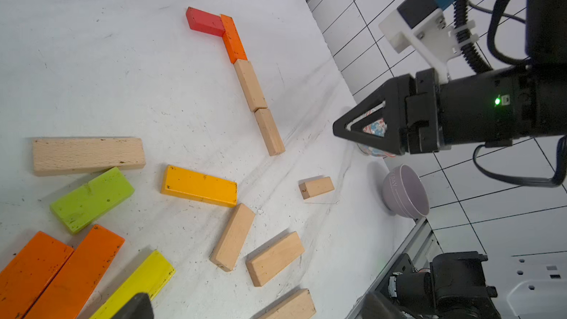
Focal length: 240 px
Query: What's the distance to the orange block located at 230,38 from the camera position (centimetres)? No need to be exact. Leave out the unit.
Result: 42
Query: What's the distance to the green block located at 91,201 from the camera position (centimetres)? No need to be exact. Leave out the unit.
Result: 22
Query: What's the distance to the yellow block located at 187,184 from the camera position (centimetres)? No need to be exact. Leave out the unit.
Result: 28
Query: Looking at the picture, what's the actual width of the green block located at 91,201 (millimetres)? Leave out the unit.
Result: 30
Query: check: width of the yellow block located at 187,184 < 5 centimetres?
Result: yes
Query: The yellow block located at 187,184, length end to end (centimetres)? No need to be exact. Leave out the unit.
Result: 9
